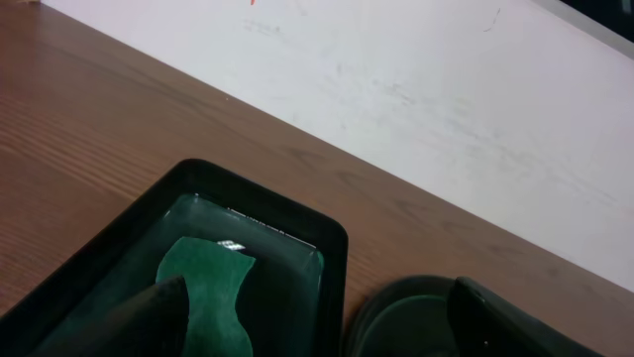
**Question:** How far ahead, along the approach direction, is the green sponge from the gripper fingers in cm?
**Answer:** ~12.5 cm

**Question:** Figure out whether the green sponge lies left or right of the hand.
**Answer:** Left

